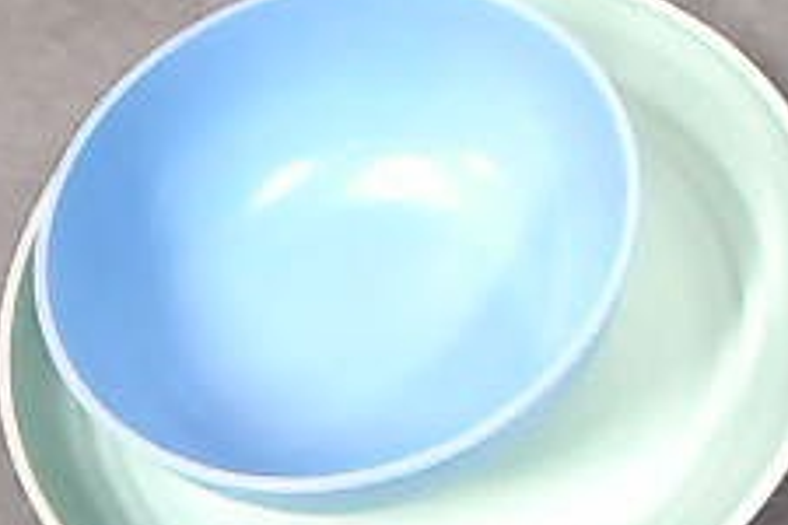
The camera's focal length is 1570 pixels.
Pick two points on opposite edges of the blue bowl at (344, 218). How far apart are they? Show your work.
Physical span ≈ 13.5 cm
Edge pixels: (43, 232), (632, 232)
Span in the image = 632 - 43 = 589 px
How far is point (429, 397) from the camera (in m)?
0.385
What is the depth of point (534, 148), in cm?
39.0
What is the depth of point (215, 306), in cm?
41.1
